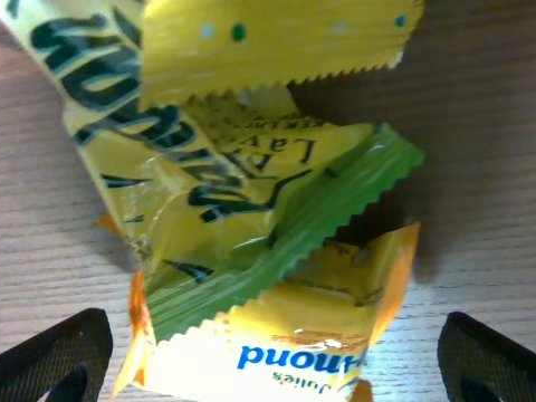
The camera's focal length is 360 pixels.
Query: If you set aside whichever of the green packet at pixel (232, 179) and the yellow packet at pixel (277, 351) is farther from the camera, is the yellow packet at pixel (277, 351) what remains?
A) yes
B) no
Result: B)
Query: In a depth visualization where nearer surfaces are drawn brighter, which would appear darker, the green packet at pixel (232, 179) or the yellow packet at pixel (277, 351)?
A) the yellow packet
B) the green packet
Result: A)
